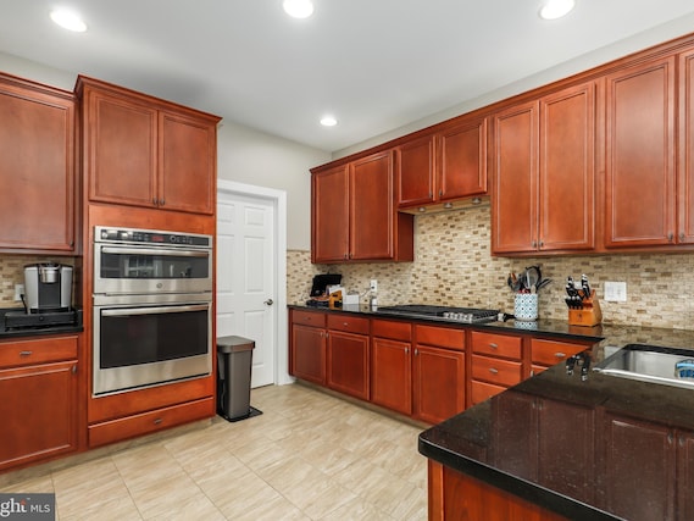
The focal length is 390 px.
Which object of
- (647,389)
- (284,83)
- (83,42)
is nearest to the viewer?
(647,389)

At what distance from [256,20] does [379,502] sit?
2.88m

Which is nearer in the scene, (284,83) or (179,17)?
(179,17)

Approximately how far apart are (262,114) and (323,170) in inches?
35.8

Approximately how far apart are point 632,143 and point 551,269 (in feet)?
3.29

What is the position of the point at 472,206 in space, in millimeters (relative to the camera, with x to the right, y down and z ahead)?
(1091, -464, 3374)

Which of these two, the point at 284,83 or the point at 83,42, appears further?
the point at 284,83

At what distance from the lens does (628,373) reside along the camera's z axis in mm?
1212

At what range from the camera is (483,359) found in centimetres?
264

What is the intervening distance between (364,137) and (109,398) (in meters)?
3.36

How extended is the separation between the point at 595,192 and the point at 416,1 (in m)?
1.56

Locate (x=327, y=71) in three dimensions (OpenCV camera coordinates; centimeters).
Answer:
(-14, -143, 300)

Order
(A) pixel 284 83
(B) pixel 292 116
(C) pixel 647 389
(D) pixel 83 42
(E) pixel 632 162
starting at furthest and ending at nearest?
(B) pixel 292 116 → (A) pixel 284 83 → (D) pixel 83 42 → (E) pixel 632 162 → (C) pixel 647 389

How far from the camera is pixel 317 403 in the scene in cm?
373

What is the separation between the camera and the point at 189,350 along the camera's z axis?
9.95 ft

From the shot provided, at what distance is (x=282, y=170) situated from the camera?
436 centimetres

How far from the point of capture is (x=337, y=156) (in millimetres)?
4848

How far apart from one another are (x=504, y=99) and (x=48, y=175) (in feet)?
10.7

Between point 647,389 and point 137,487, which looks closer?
point 647,389

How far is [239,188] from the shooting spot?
13.0 ft

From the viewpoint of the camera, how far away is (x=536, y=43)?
2577 millimetres

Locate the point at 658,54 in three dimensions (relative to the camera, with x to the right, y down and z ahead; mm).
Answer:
(1756, -1163, 2160)

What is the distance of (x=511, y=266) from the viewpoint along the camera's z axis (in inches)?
123
